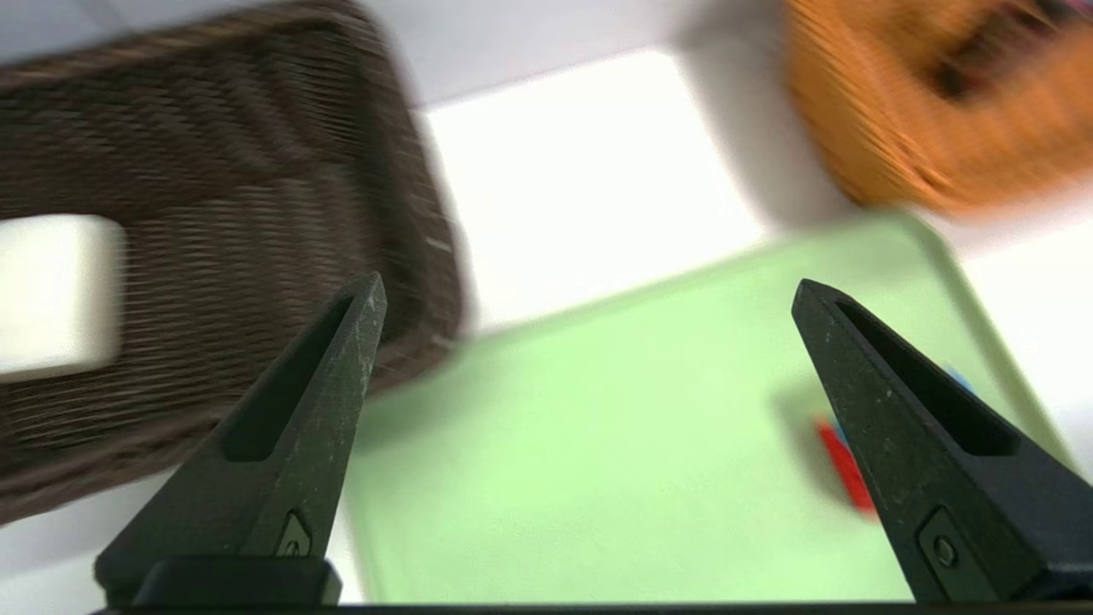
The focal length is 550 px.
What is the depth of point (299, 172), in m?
0.347
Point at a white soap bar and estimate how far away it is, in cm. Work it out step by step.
Location: (55, 295)
Endpoints: (62, 214), (62, 375)
Size in the image = 375 - 214 = 161 px
Real size ≈ 9.2 cm
Depth = focal length * real size / size in the image = 550 * 9.2 / 161 = 31.4 cm
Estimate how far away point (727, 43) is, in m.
0.401
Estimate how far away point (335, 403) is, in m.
0.090
